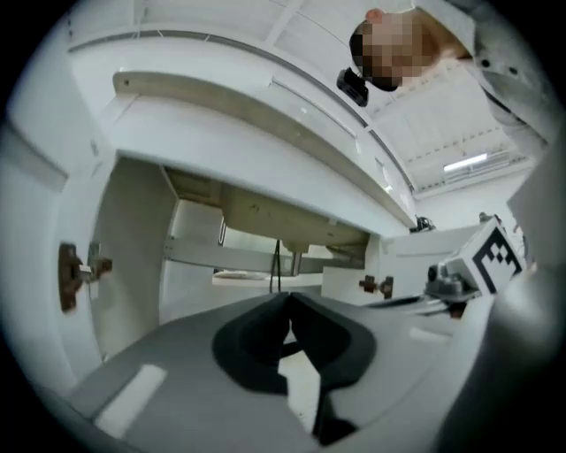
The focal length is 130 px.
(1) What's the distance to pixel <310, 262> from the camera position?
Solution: about 704 mm
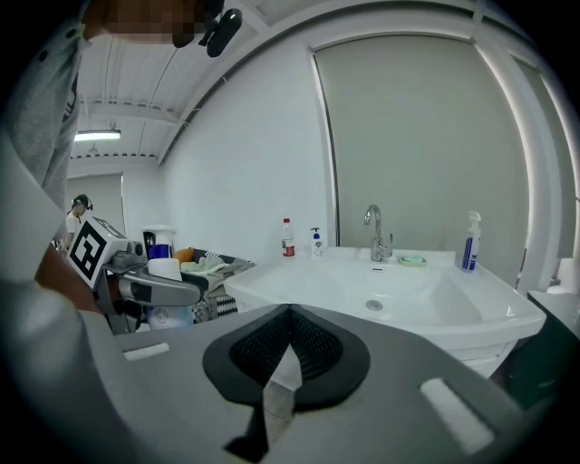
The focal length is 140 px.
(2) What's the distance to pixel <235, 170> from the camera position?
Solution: about 1064 mm
